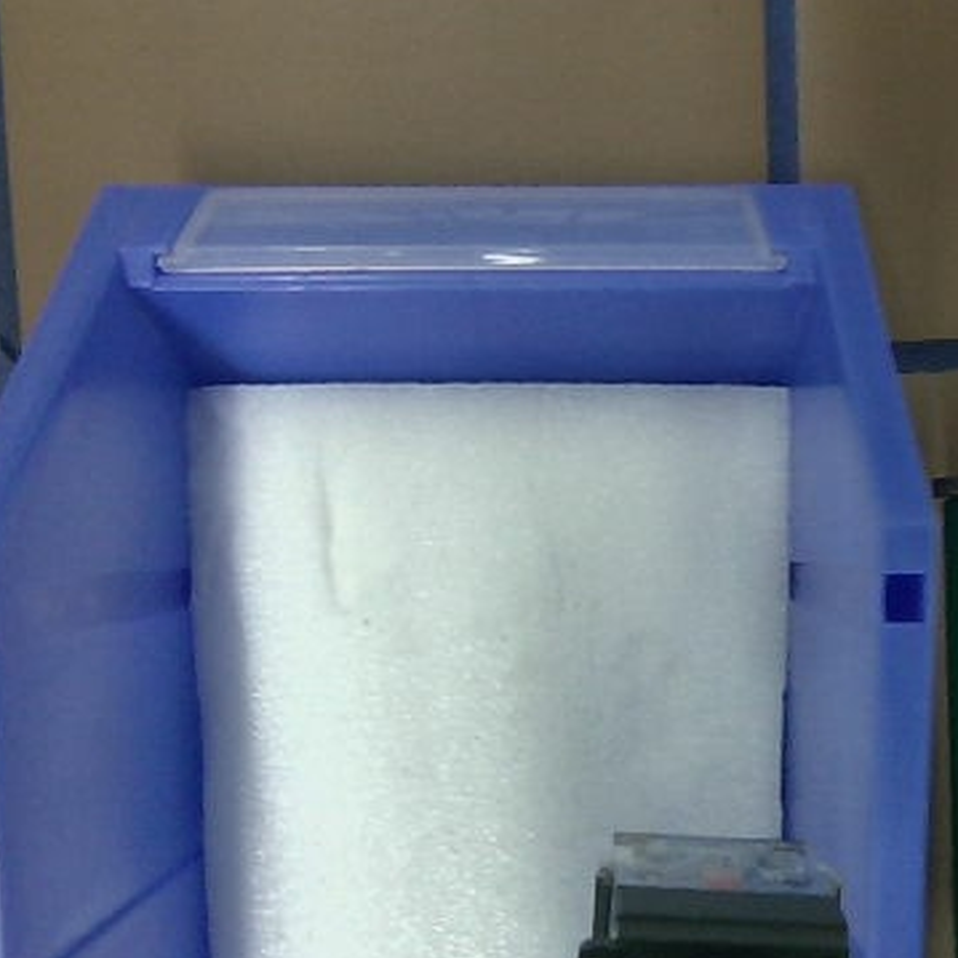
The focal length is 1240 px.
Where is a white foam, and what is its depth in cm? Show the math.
Pixel: (495, 604)
Opposite edges: (206, 807), (777, 807)
Apparent span = 777 - 206 = 571 px
Physical span ≈ 16.5 cm
Distance from the camera = focal length × physical span / apparent span = 1240 × 16.5 / 571 = 35.8 cm
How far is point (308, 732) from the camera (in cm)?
35.5
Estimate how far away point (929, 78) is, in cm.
38.2
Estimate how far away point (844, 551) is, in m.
0.284
